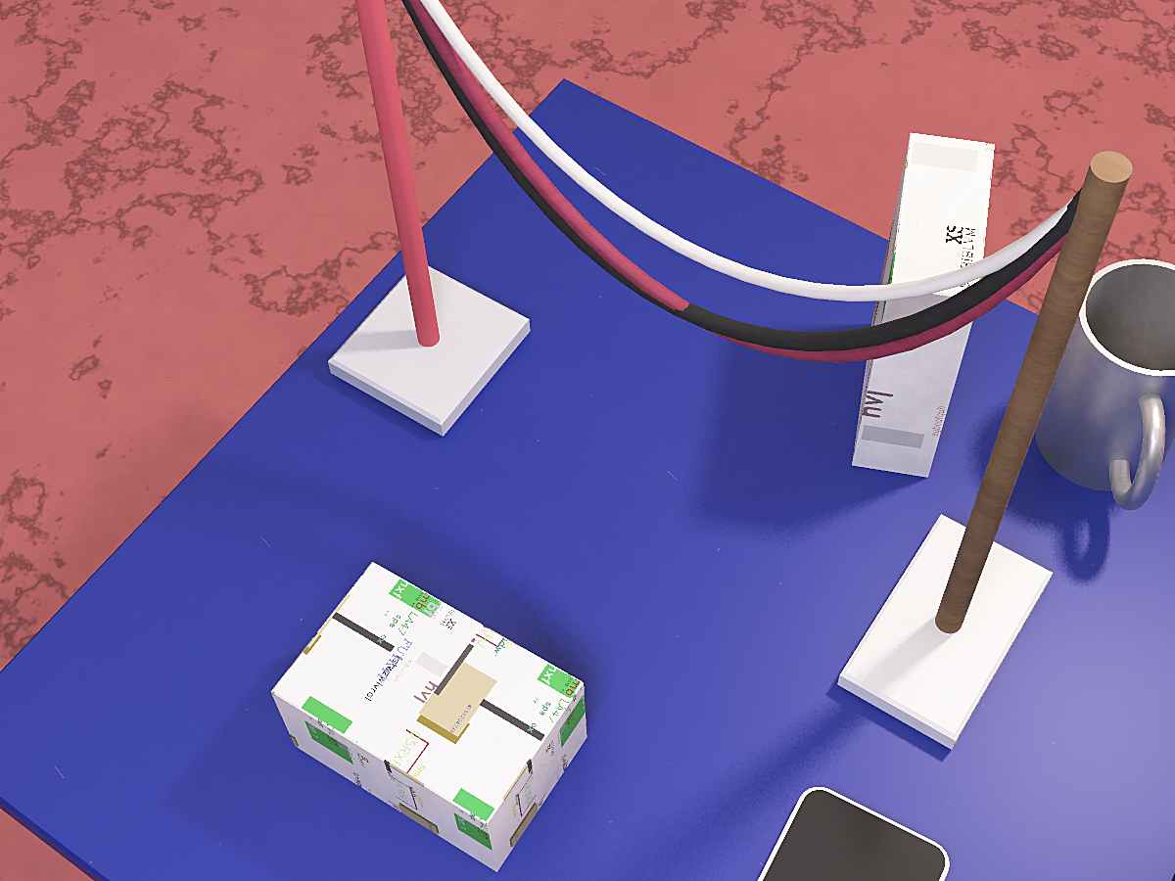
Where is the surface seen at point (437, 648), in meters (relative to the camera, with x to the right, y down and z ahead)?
(-0.068, 0.094, 0.766)

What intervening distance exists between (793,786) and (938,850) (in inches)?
2.83

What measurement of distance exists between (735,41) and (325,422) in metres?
1.113

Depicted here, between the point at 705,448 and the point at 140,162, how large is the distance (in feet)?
3.628

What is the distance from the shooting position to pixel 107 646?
84.3 centimetres

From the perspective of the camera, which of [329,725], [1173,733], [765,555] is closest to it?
[329,725]

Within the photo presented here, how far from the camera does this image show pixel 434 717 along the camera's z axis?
74.9 centimetres

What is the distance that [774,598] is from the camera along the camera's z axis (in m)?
0.849

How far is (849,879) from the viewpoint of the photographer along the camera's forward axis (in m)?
0.764

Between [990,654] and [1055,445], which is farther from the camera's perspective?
[1055,445]

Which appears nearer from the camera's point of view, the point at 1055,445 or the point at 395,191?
the point at 395,191

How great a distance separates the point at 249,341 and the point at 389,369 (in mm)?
810

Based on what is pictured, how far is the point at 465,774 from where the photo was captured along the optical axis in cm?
73.4

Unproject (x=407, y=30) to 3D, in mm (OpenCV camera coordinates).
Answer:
(-203, -462, 1909)

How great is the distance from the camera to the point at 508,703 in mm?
751

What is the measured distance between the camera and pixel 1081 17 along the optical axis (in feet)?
6.221

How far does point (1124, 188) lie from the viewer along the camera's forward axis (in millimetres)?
545
